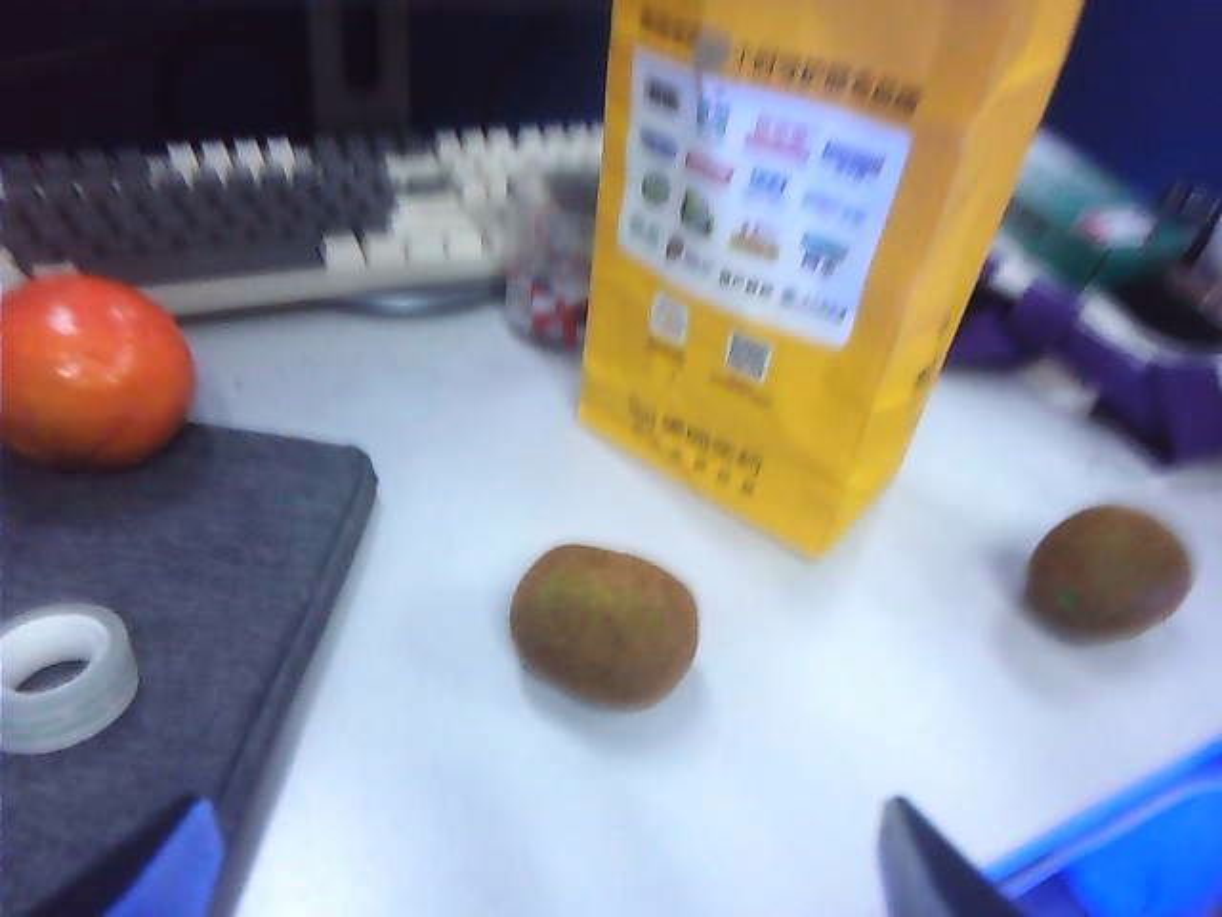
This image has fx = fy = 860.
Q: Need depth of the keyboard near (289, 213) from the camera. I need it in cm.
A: around 51.6 cm
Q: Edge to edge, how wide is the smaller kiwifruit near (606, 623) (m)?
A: around 0.069 m
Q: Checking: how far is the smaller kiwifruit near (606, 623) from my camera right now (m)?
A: around 0.299 m
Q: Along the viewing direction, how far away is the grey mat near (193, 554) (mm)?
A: around 326 mm
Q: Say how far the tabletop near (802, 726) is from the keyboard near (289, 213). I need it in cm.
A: around 40.8 cm
